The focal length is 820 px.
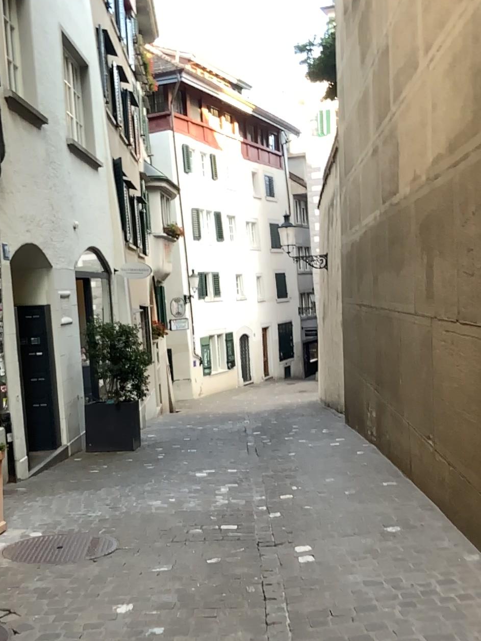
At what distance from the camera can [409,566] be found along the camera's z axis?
163 inches

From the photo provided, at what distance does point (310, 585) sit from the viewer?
396 cm

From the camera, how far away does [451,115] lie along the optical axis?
4.70m

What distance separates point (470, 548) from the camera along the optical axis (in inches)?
174

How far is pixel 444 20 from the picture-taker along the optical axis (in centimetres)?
480

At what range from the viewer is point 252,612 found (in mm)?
3641

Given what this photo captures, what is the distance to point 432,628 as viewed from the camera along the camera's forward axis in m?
3.32

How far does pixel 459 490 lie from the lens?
4752mm
